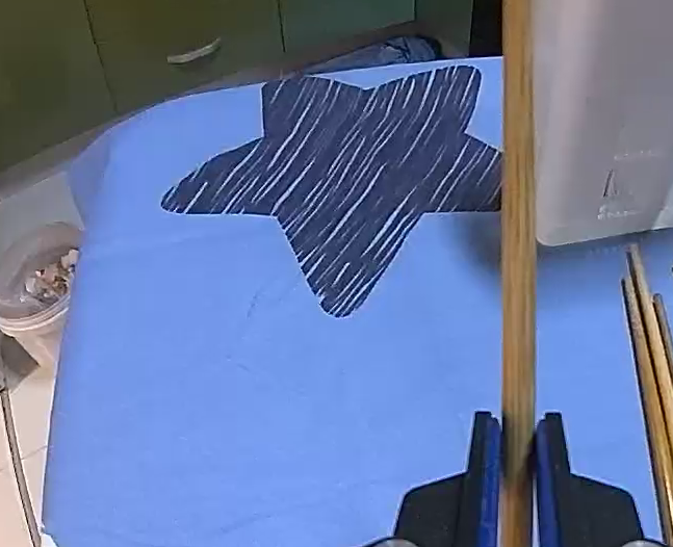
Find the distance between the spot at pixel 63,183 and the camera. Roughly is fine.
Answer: Around 1.59 meters
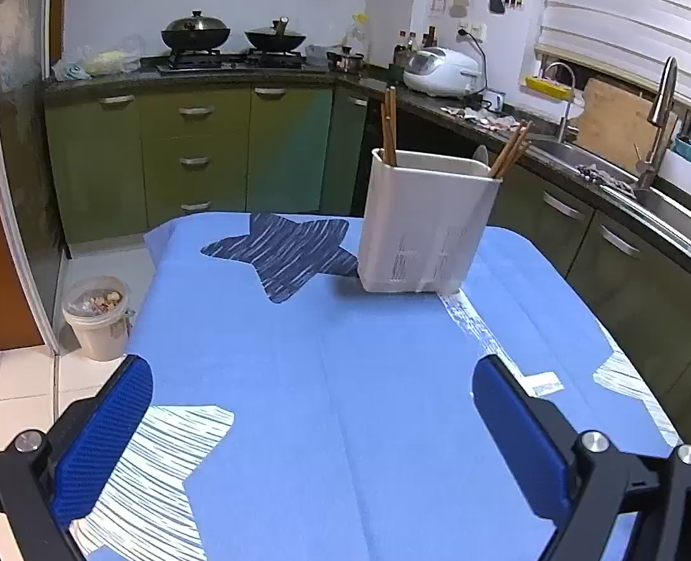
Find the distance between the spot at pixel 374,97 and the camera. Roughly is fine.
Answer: Around 1.42 meters
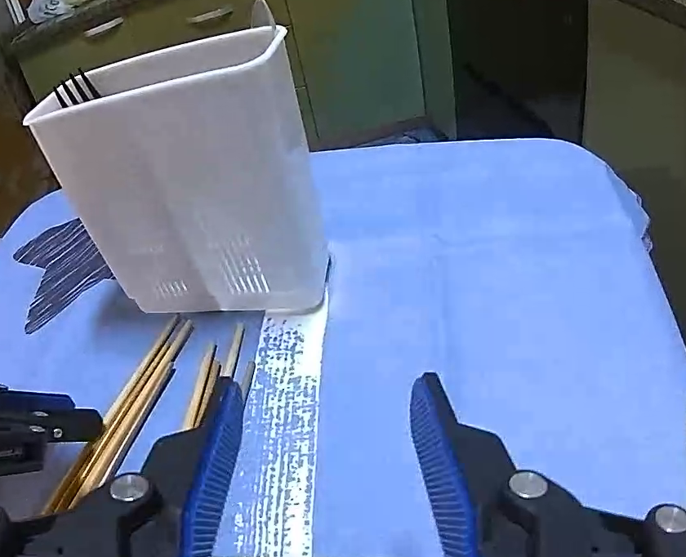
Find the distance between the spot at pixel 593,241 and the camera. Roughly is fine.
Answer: Around 0.31 meters
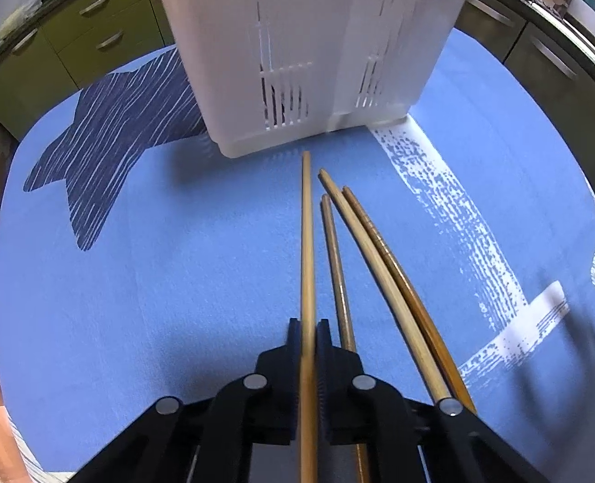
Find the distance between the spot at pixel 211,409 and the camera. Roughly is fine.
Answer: Around 0.06 meters
